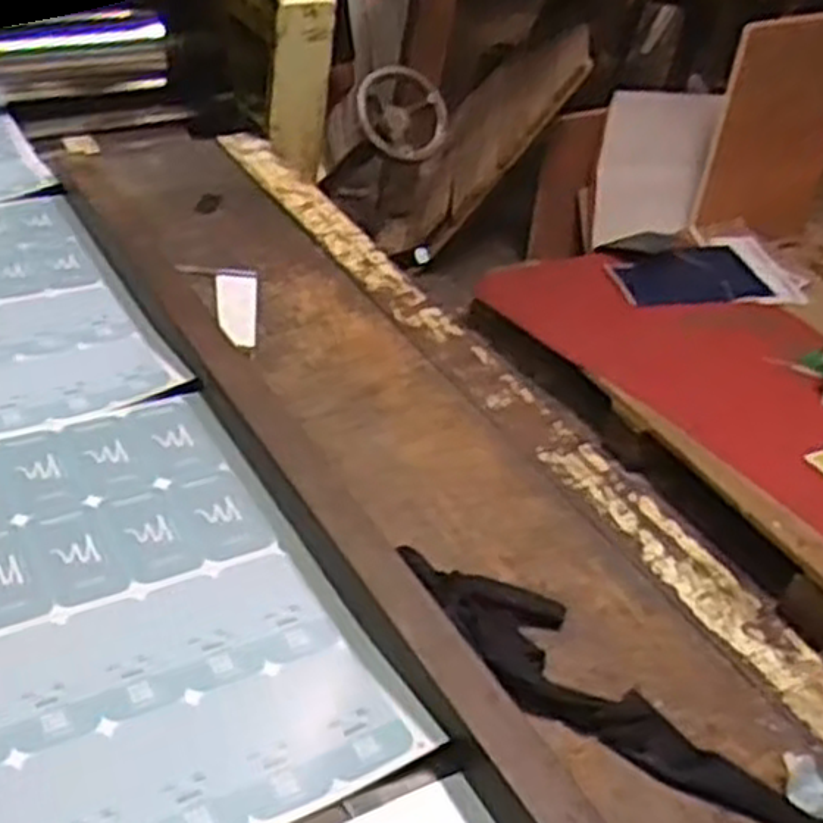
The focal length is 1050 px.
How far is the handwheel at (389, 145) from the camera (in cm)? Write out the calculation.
Opposite edges: (400, 64), (400, 162)
True size: about 12.1 cm
Apparent size = 162 - 64 = 98 px
Distance = focal length * true size / apparent size = 1050 * 12.1 / 98 = 129.6 cm
